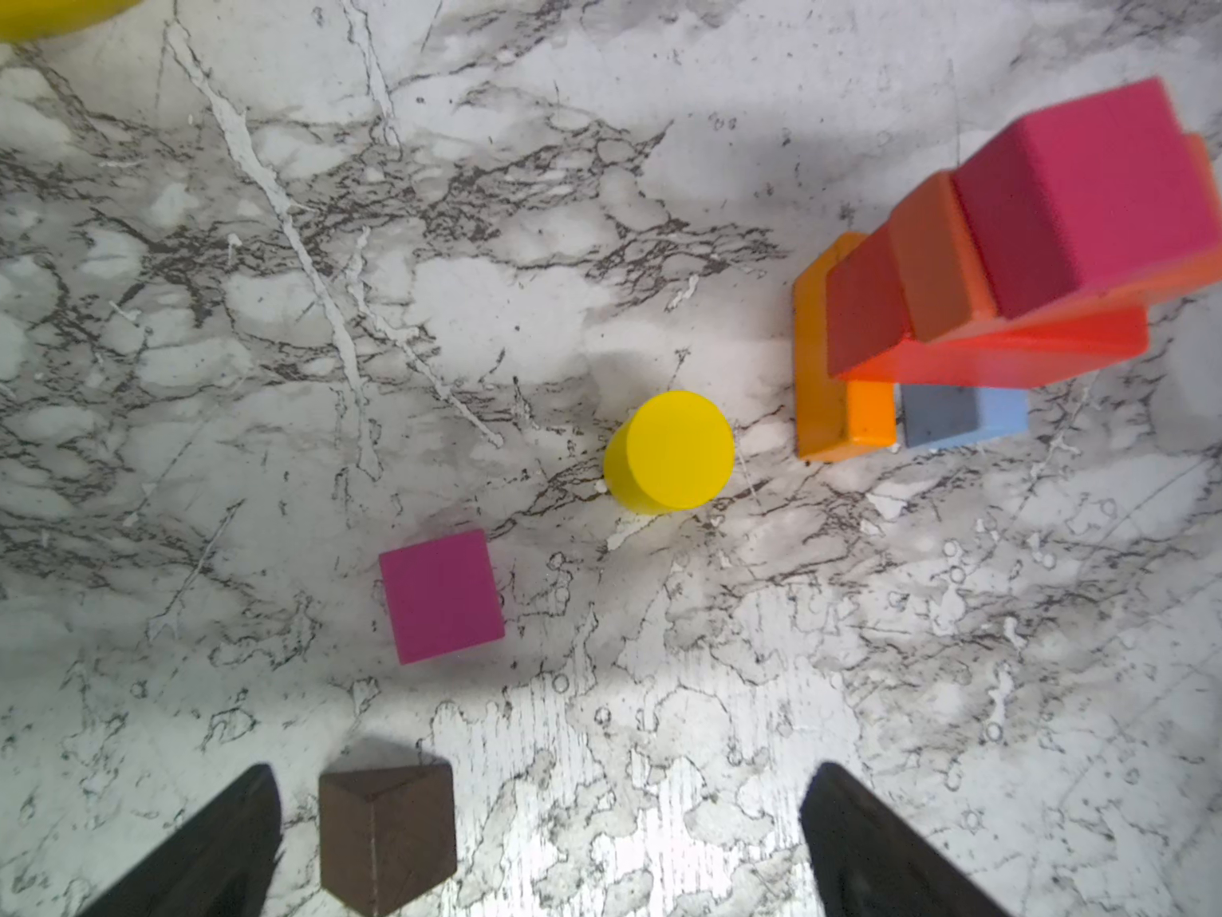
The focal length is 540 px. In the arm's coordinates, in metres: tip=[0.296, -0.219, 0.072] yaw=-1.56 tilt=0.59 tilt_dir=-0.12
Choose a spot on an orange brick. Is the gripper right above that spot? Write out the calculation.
Orange brick: pixel (936, 264)
Spot straight below the gripper: (514, 700)
Gap right in the image: about 0.084 m
Gap up in the image: about 0.096 m
Image right, in the arm's axes = (cos(yaw), sin(yaw)) = (cos(-1.56), sin(-1.56)) = (0.011, -1.000)
Image up, in the arm's axes = (-sin(yaw), cos(yaw)) = (1.000, 0.011)
Move = gap right * image right + gap up * image up = 0.084 * (0.011, -1.000) + 0.096 * (1.000, 0.011) = (0.097, -0.083) m
Target = tip + move = (0.296, -0.219) + (0.097, -0.083) = (0.393, -0.302) m
Distance to move = sqrt(0.097^2 + (-0.083)^2) = 0.128 m
Lined up (within 0.02 m)? 0.128 >= 0.02, so no
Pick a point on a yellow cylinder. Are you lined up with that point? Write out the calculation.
Yellow cylinder: pixel (671, 452)
Spot straight below the gripper: (514, 700)
Gap right in the image: about 0.041 m
Gap up in the image: about 0.066 m
Image right, in the arm's axes = (cos(yaw), sin(yaw)) = (cos(-1.56), sin(-1.56)) = (0.011, -1.000)
Image up, in the arm's axes = (-sin(yaw), cos(yaw)) = (1.000, 0.011)
Move = gap right * image right + gap up * image up = 0.041 * (0.011, -1.000) + 0.066 * (1.000, 0.011) = (0.066, -0.040) m
Target = tip + move = (0.296, -0.219) + (0.066, -0.040) = (0.362, -0.259) m
Distance to move = sqrt(0.066^2 + (-0.040)^2) = 0.077 m
Lined up (within 0.02 m)? 0.077 >= 0.02, so no
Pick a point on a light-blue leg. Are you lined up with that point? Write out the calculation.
Light-blue leg: pixel (963, 413)
Spot straight below the gripper: (514, 700)
Gap right in the image: about 0.130 m
Gap up in the image: about 0.079 m
Image right, in the arm's axes = (cos(yaw), sin(yaw)) = (cos(-1.56), sin(-1.56)) = (0.011, -1.000)
Image up, in the arm's axes = (-sin(yaw), cos(yaw)) = (1.000, 0.011)
Move = gap right * image right + gap up * image up = 0.130 * (0.011, -1.000) + 0.079 * (1.000, 0.011) = (0.080, -0.129) m
Target = tip + move = (0.296, -0.219) + (0.080, -0.129) = (0.376, -0.348) m
Distance to move = sqrt(0.080^2 + (-0.129)^2) = 0.152 m
Lined up (within 0.02 m)? 0.152 >= 0.02, so no
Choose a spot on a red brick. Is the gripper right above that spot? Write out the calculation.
Red brick: pixel (1010, 361)
Spot straight below the gripper: (514, 700)
Gap right in the image: about 0.119 m
Gap up in the image: about 0.084 m
Image right, in the arm's axes = (cos(yaw), sin(yaw)) = (cos(-1.56), sin(-1.56)) = (0.011, -1.000)
Image up, in the arm's axes = (-sin(yaw), cos(yaw)) = (1.000, 0.011)
Move = gap right * image right + gap up * image up = 0.119 * (0.011, -1.000) + 0.084 * (1.000, 0.011) = (0.085, -0.118) m
Target = tip + move = (0.296, -0.219) + (0.085, -0.118) = (0.381, -0.337) m
Distance to move = sqrt(0.085^2 + (-0.118)^2) = 0.145 m
Lined up (within 0.02 m)? 0.145 >= 0.02, so no
